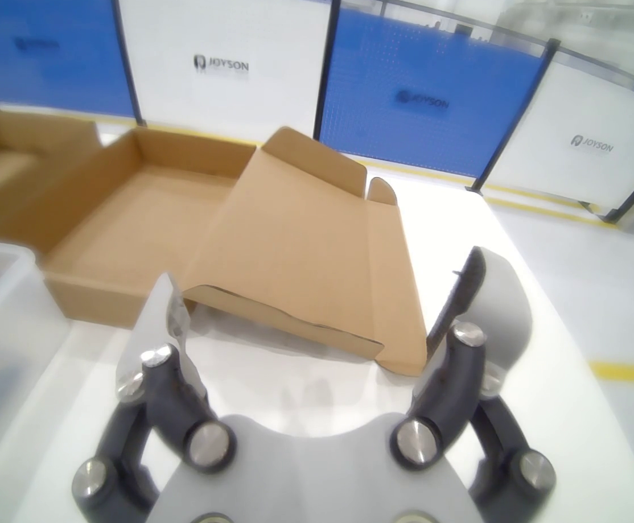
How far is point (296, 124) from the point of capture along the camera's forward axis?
224.4 centimetres

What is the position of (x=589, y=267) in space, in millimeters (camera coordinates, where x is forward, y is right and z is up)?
(1954, 2072, -46)

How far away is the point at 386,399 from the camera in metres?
0.263

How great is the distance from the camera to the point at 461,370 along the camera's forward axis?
7.2 centimetres

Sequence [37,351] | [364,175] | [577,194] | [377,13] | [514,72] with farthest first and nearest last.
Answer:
1. [577,194]
2. [514,72]
3. [377,13]
4. [364,175]
5. [37,351]

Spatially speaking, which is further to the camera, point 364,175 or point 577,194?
point 577,194

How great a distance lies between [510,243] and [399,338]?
0.334m

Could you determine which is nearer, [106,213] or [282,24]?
[106,213]

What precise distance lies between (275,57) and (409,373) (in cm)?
230.5

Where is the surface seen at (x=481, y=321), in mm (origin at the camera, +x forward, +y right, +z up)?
(84, 51, -19)

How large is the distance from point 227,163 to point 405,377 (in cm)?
43.2

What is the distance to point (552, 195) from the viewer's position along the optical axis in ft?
8.219

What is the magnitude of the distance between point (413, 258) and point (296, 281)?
0.208 metres

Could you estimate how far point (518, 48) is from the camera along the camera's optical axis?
68.96 inches

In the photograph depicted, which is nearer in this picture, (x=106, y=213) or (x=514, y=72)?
(x=106, y=213)

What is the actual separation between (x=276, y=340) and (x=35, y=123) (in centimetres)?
56.2

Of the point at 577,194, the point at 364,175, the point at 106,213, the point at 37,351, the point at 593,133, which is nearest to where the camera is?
the point at 37,351

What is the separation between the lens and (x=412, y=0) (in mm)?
1665

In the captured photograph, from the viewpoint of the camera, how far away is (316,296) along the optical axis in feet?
0.982

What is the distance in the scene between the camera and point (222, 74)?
2.013m

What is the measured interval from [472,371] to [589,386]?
38.3 cm

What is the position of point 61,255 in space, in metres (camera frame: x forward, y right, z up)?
(0.327, -0.315, 0.007)

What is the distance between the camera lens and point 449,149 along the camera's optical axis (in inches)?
89.93
